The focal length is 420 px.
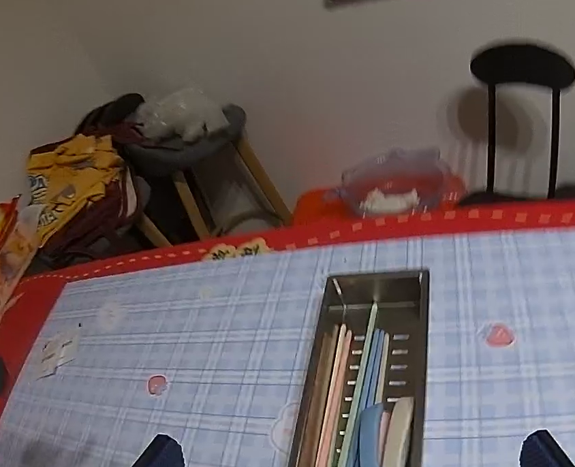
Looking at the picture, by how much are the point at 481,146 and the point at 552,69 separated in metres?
0.417

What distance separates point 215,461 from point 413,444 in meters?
0.187

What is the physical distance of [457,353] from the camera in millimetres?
332

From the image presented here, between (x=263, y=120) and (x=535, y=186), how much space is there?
87.4 cm

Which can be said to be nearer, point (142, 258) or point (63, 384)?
point (63, 384)

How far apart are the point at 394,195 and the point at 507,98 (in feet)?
1.460

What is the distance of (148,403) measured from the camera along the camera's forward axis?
16.31 inches

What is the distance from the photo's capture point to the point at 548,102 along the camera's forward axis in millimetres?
988

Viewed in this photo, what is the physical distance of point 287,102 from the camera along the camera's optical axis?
47.28 inches

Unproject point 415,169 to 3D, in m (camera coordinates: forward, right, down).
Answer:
(1.178, 0.366, -0.194)

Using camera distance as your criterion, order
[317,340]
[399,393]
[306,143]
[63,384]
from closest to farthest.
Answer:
1. [399,393]
2. [317,340]
3. [63,384]
4. [306,143]

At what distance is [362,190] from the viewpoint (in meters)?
1.202

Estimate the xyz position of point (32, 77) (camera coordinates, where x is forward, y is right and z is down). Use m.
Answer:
(0.990, -0.740, -0.483)

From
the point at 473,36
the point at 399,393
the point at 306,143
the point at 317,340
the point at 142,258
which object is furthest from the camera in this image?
the point at 306,143

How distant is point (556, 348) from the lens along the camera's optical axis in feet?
0.976

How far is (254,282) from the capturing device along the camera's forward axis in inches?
19.57

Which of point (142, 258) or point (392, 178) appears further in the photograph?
point (392, 178)

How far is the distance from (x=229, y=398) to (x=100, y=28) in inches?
48.82

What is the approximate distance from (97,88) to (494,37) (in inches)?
46.80

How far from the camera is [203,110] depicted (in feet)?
3.372

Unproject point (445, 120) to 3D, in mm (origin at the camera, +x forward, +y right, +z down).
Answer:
(1129, 440, -344)

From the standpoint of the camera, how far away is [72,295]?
64.4 centimetres

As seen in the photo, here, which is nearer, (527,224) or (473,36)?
(527,224)
